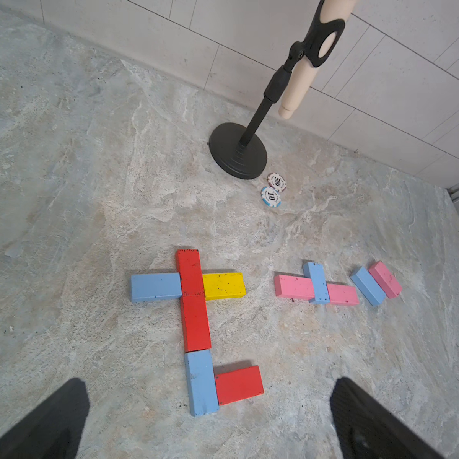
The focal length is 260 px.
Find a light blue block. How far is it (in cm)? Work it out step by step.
Location: (199, 367)
Endpoints: (187, 384), (215, 380)
Size in the image = √((215 − 187)² + (384 − 380)²) = 28 px
True size ≈ 3.1 cm
Distance from the camera = focal length × true size / size in the image = 260 × 3.1 / 28 = 28.8 cm
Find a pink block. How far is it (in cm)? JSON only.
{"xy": [380, 273], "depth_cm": 46.3}
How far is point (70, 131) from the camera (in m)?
0.376
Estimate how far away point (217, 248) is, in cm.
38.0
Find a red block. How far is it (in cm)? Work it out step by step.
Location: (237, 384)
Endpoints: (216, 390), (261, 379)
Size in the image = √((261 − 216)² + (390 − 379)²) = 46 px
True size ≈ 5.6 cm
Distance from the camera = focal length × true size / size in the image = 260 × 5.6 / 46 = 31.7 cm
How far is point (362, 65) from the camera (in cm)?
50.4
